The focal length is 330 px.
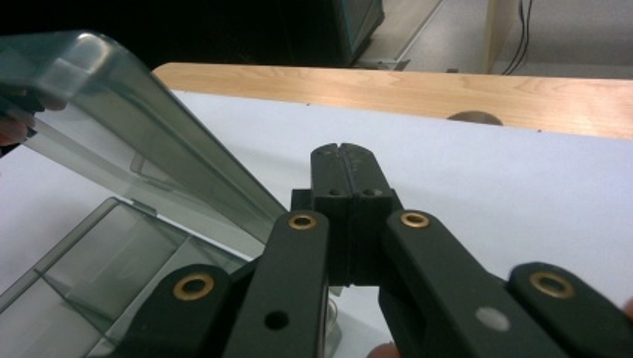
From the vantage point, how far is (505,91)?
0.304 meters

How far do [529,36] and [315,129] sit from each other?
168.1cm

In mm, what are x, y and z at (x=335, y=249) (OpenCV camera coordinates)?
(5, 19, 84)

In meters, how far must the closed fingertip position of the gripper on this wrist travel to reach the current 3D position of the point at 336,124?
0.197

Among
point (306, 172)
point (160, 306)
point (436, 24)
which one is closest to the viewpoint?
point (160, 306)

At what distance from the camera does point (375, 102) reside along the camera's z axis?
0.347 meters

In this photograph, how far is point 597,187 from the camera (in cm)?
19.2

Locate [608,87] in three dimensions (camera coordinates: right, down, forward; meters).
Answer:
(0.247, -0.077, 0.272)

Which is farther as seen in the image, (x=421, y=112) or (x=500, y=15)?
(x=500, y=15)

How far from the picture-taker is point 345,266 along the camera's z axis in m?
0.087

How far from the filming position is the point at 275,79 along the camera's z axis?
0.438m

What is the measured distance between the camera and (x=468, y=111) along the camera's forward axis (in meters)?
0.299

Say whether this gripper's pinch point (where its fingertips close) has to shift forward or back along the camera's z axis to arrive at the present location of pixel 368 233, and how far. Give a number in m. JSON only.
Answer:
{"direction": "back", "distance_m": 0.030}

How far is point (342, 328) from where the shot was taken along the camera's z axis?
0.176 m

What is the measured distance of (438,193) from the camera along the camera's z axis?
22.0 cm

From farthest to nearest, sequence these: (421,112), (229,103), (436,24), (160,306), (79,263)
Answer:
(436,24)
(229,103)
(421,112)
(79,263)
(160,306)

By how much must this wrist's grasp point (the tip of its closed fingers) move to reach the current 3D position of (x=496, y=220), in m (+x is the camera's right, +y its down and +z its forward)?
(0.100, 0.019, 0.083)

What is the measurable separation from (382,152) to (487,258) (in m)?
0.111

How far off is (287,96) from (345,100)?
0.264 ft

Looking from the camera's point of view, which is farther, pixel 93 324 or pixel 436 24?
pixel 436 24

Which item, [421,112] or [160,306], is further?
[421,112]

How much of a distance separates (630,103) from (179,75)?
560 millimetres

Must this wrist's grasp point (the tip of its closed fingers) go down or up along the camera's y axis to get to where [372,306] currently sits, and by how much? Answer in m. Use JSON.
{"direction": "down", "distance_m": 0.065}

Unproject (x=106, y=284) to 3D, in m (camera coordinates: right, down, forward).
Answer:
(-0.131, 0.066, 0.202)

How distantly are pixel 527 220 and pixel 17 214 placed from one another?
461mm

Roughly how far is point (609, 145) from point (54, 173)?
524mm

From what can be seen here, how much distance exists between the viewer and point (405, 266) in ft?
0.213
